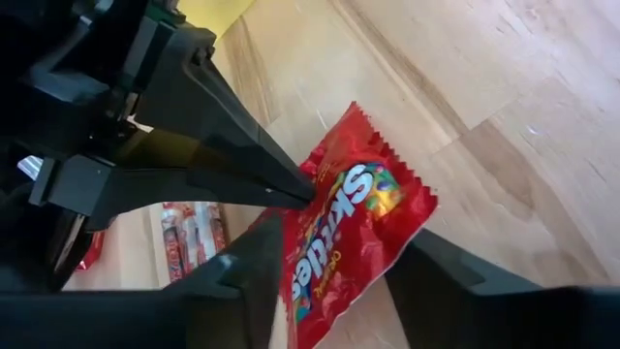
- finger-to-shiny red packet gap: 0.2 inches
